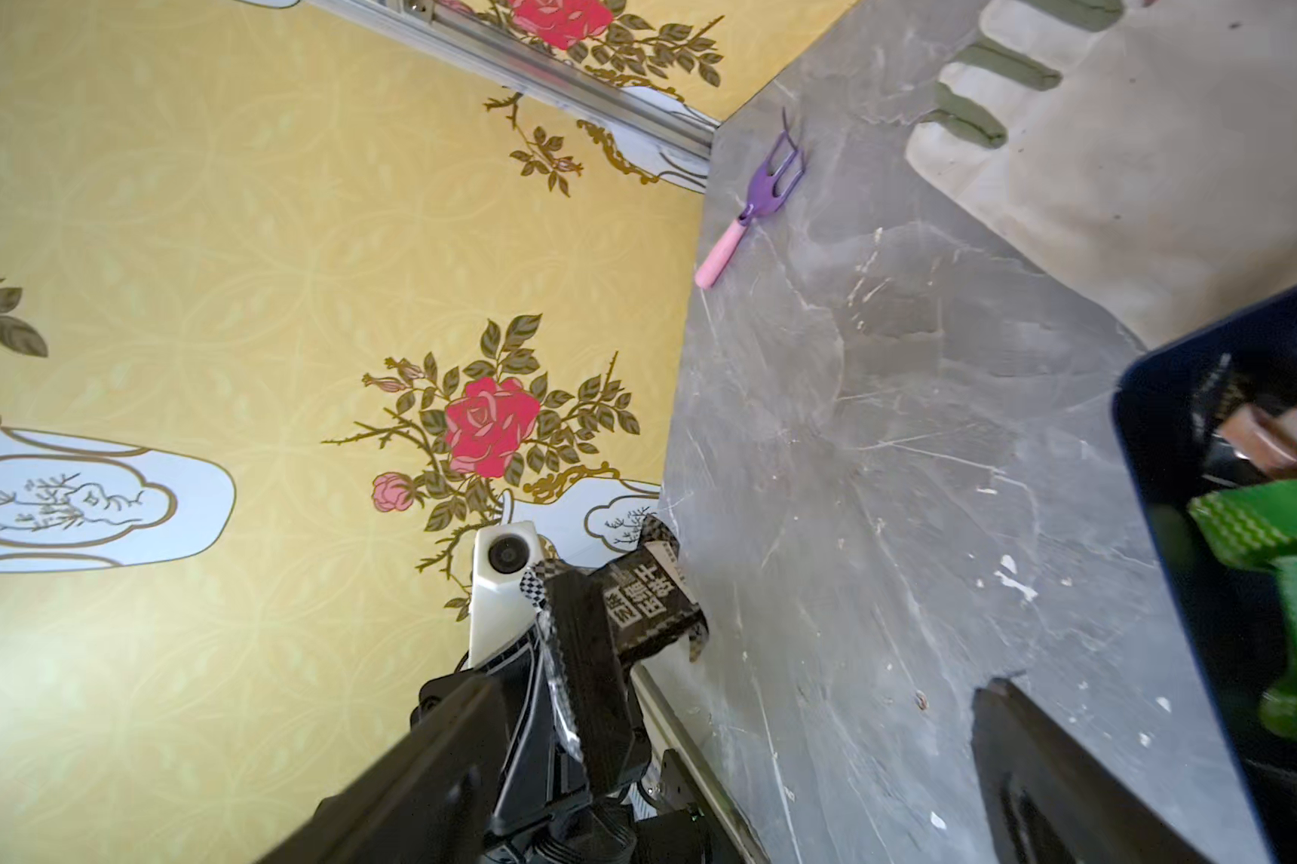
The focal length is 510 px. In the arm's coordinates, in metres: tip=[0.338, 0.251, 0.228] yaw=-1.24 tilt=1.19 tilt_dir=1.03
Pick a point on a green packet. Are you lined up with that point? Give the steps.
Green packet: pixel (1258, 522)
Going straight down, the gripper lands at: (1200, 652)
Gap right in the image ≈ 0.034 m
Gap up in the image ≈ 0.043 m
Image right, in the arm's axes = (cos(yaw), sin(yaw)) = (cos(-1.24), sin(-1.24)) = (0.325, -0.946)
Image up, in the arm's axes = (-sin(yaw), cos(yaw)) = (0.946, 0.325)
Move = gap right * image right + gap up * image up = 0.034 * (0.325, -0.946) + 0.043 * (0.946, 0.325) = (0.052, -0.018) m
Goal = tip + move = (0.338, 0.251) + (0.052, -0.018) = (0.390, 0.233) m
Length of the move = sqrt(0.052^2 + (-0.018)^2) = 0.055 m
Lined up (within 0.02 m)? 0.055 >= 0.02, so no
